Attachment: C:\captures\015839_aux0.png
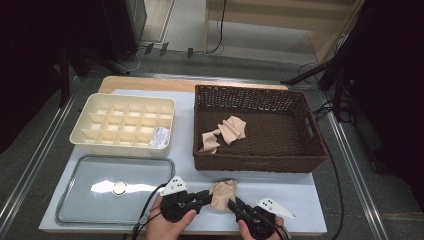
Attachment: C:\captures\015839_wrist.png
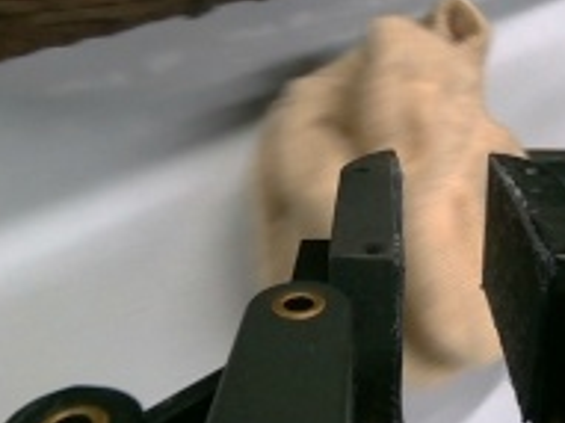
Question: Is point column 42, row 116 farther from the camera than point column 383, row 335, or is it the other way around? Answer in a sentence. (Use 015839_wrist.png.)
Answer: Comparing how far point column 42, row 116 and point column 383, row 335 are from the camera, the farther is point column 42, row 116.

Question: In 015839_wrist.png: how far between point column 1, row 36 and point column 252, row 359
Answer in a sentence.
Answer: From point column 1, row 36 to point column 252, row 359 it is 116 millimeters.

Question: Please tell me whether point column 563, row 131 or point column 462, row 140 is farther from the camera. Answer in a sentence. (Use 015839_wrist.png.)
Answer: From the camera's viewpoint, the farther of point column 563, row 131 and point column 462, row 140 is point column 563, row 131.

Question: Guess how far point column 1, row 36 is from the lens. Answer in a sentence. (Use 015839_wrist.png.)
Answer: The photo places point column 1, row 36 at a depth of 151 millimeters.

